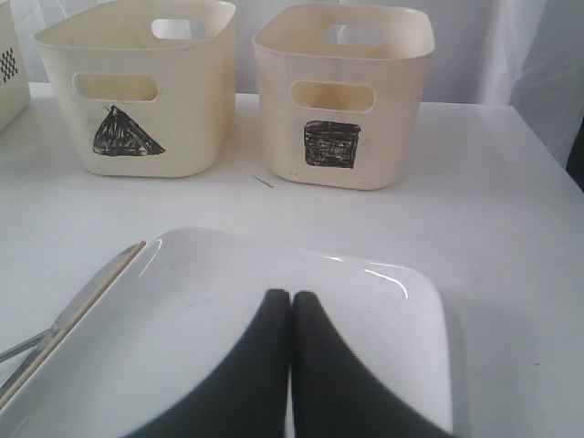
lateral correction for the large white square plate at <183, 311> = Left.
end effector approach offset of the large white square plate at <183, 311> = 8.5 in.
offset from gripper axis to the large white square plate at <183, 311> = Left: 3.3 in, then down: 5.6 in.
